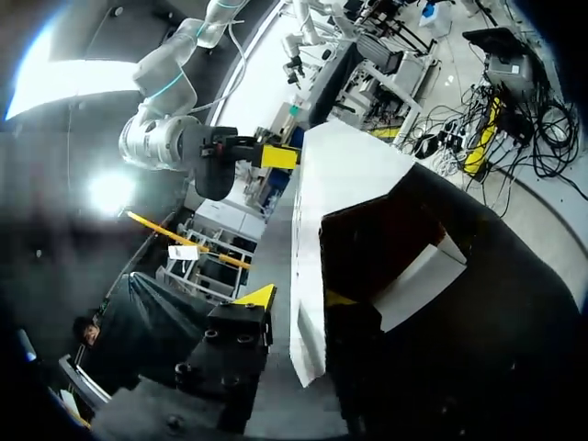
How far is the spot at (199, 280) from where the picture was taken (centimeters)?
Roughly 286.0 cm from the viewpoint.
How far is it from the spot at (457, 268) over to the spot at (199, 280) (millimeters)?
Around 3429 mm, point to point.
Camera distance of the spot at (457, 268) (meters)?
0.078 m from the camera.
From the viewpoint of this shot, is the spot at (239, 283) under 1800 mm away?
no
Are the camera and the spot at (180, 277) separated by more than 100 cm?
yes
